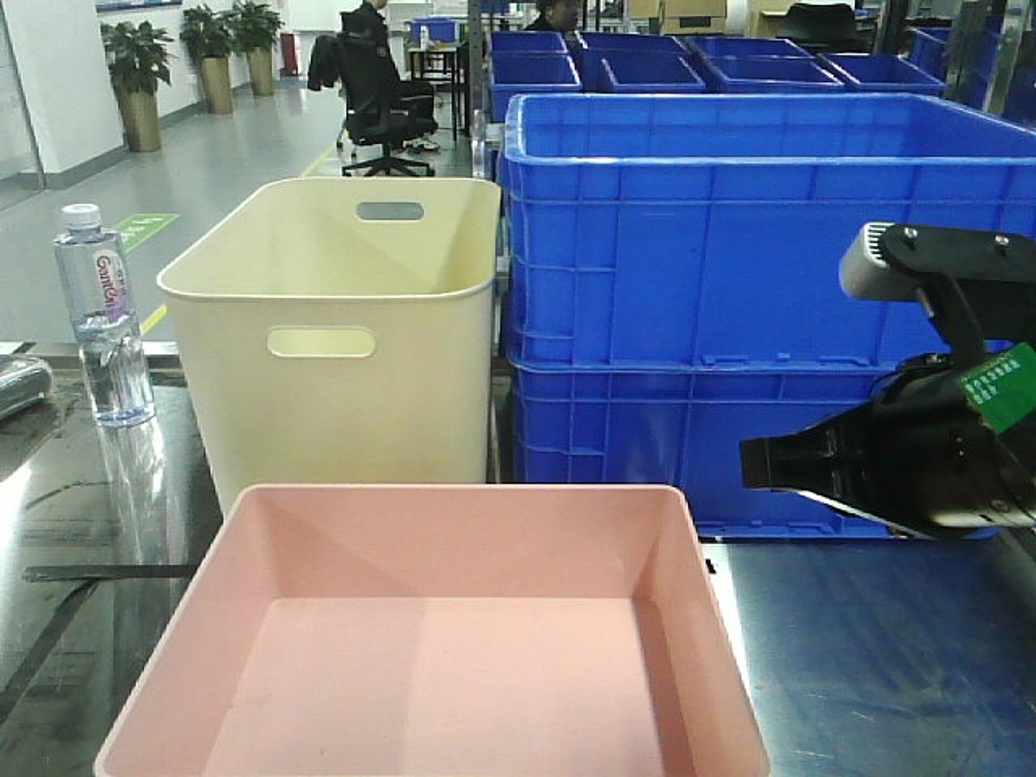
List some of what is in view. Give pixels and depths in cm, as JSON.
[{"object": "pink plastic bin", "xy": [467, 630], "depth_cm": 58.9}, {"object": "cream plastic basket", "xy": [324, 335], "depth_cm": 94.7}, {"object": "clear water bottle", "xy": [96, 264], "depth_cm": 79.0}]
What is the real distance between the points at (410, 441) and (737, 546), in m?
0.293
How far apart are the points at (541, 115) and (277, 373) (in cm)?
41.1
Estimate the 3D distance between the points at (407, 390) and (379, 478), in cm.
8.3
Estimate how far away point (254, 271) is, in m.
0.800
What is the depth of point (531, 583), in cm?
61.3
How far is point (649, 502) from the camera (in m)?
0.584
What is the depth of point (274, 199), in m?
0.861
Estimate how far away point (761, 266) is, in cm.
58.6
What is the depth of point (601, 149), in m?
0.839
